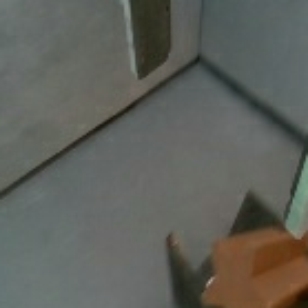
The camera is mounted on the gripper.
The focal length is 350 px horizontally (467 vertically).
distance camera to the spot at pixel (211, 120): 455 millimeters
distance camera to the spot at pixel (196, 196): 387 millimeters
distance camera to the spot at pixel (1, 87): 422 millimeters
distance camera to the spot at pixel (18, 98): 428 millimeters
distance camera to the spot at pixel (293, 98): 423 millimeters
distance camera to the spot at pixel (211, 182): 394 millimeters
